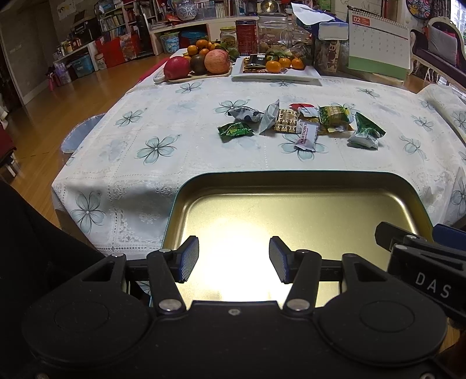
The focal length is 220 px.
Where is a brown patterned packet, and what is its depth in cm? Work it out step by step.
Position in the image: (287, 121)
Opposite edges: (276, 120), (297, 122)
Size in pixels = sqrt((297 - 276)^2 + (122 - 120)^2) = 21 px
Actual size: about 3.7 cm
Distance = focal length * actual size / size in pixels = 220 * 3.7 / 21 = 38.8 cm
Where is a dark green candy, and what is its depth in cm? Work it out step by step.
Position in the image: (234, 130)
Opposite edges: (219, 132), (250, 127)
Size in pixels = sqrt((250 - 219)^2 + (132 - 127)^2) = 31 px
Actual size: about 5.6 cm
Distance = focal length * actual size / size in pixels = 220 * 5.6 / 31 = 39.7 cm
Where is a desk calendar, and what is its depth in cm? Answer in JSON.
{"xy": [379, 43], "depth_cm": 46.4}
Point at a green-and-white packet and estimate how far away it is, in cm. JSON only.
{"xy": [364, 133], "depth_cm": 32.6}
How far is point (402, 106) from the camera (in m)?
0.450
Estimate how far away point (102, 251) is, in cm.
31.3
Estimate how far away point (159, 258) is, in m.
0.093
